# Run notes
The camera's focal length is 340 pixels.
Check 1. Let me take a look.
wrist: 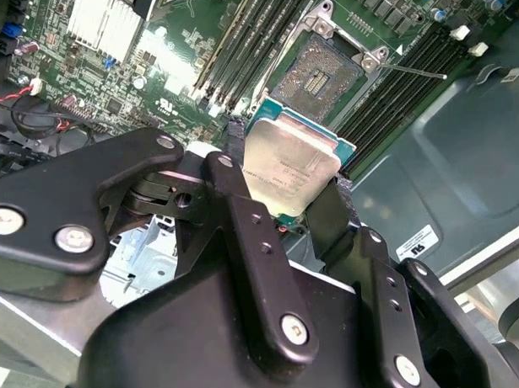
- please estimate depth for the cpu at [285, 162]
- 5.7 inches.
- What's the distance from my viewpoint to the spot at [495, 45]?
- 9.7 inches.
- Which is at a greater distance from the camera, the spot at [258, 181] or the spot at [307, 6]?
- The spot at [307, 6].
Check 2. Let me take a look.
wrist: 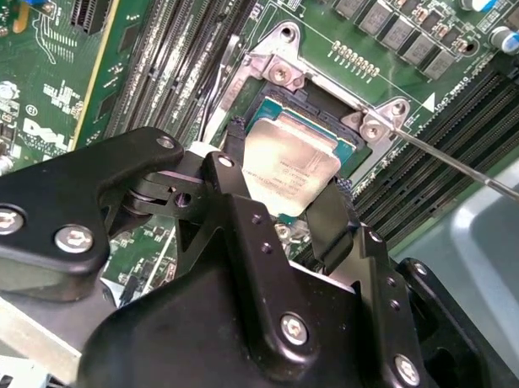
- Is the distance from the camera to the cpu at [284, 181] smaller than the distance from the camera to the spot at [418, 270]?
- No.
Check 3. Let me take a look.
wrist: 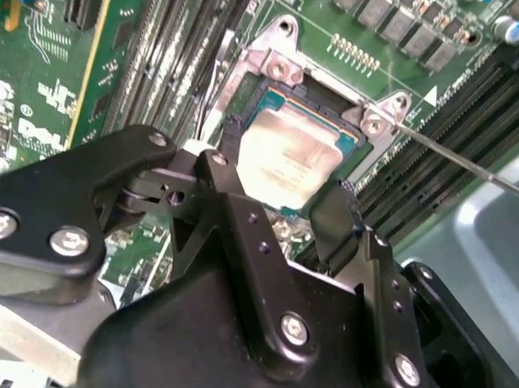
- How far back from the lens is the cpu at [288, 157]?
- 5.8 inches.
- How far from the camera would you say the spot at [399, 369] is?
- 2.6 inches.
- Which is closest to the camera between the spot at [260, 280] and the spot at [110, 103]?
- The spot at [260, 280].
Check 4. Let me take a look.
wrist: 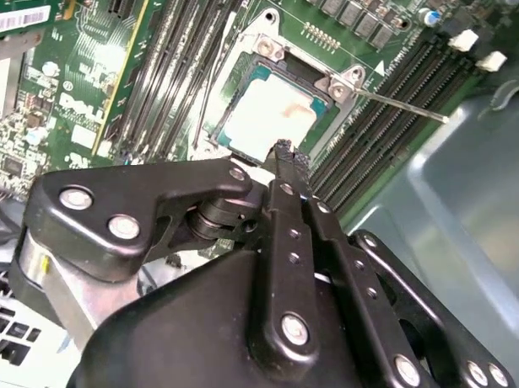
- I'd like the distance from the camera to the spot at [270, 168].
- 5.9 inches.
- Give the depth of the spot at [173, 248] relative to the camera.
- 4.0 inches.
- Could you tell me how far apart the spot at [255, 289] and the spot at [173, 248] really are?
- 1.5 inches.
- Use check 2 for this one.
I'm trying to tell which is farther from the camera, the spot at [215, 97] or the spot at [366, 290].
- The spot at [215, 97].
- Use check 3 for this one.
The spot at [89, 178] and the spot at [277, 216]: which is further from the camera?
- The spot at [277, 216].
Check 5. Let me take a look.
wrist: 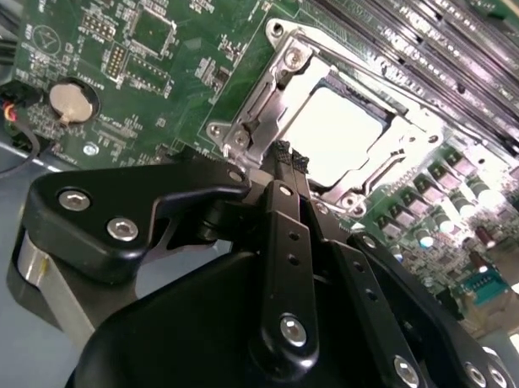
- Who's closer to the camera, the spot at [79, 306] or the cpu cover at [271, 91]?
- The spot at [79, 306].
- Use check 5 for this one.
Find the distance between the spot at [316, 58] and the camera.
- 5.5 inches.
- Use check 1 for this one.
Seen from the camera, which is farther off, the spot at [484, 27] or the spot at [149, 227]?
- The spot at [149, 227].
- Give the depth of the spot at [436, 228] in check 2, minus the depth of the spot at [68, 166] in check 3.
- 4.0 inches.
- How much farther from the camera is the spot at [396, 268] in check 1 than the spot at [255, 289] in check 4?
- 1.6 inches.
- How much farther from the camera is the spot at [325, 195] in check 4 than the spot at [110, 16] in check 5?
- 3.4 inches.
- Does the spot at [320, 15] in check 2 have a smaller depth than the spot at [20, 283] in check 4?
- No.
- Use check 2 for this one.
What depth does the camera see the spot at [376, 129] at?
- 5.5 inches.
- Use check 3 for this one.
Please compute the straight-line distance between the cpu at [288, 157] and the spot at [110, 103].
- 3.1 inches.
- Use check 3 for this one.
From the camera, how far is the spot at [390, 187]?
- 6.4 inches.
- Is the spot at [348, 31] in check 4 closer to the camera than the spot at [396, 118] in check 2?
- No.
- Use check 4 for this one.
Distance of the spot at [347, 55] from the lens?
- 7.0 inches.
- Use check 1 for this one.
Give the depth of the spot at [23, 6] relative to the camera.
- 9.4 inches.
